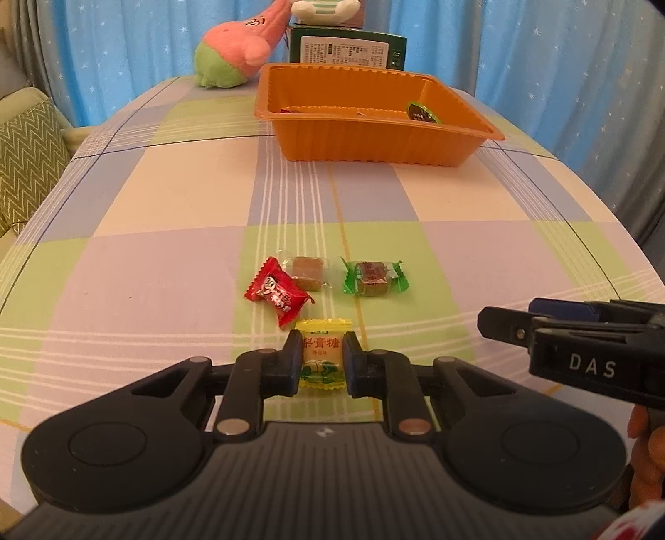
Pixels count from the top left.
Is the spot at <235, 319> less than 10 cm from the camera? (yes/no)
No.
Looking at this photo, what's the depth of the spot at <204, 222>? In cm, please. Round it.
Approx. 24 cm.
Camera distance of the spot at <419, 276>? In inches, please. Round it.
Approx. 9 in.
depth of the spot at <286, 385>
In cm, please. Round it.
Approx. 9 cm.
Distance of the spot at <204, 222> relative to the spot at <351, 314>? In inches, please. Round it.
Approx. 6 in.
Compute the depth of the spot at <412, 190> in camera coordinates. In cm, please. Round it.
Approx. 30 cm.
